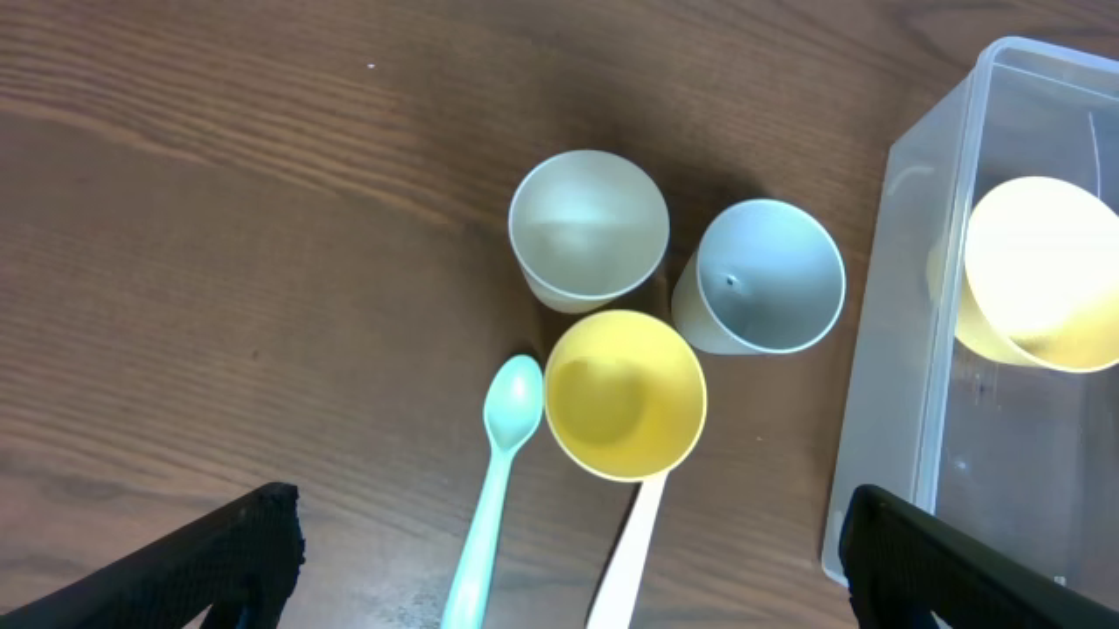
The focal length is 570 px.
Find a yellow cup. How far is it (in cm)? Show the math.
Position in the image: (1039, 299)
Endpoints: (1037, 177), (1037, 366)
Span in the image = 366 - 177 = 189 px
Real span ≈ 11.2 cm
Distance = focal length · real span / span in the image = 570 · 11.2 / 189 = 33.8 cm
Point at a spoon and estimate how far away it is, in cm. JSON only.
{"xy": [514, 399], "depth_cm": 32.7}
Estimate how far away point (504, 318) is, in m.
0.345
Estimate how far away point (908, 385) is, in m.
0.287
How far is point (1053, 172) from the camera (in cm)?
37.2
